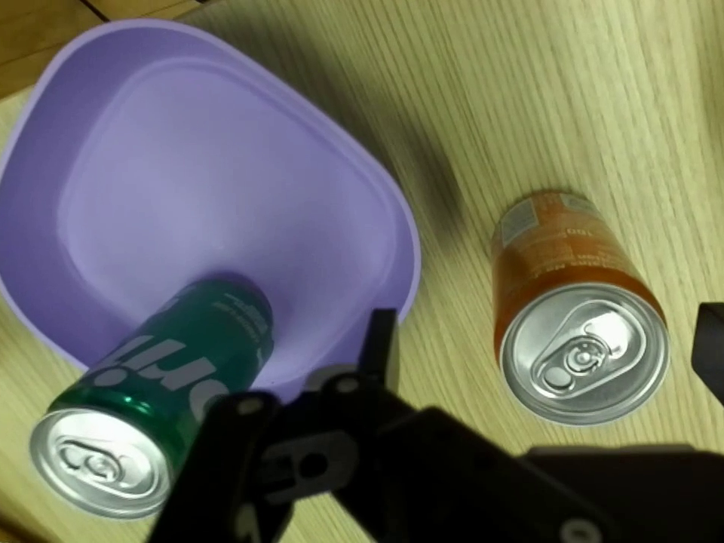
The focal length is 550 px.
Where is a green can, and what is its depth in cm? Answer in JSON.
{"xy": [182, 362], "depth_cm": 22.2}
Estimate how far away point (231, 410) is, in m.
0.106
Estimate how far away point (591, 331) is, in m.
0.174
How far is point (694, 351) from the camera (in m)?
0.161
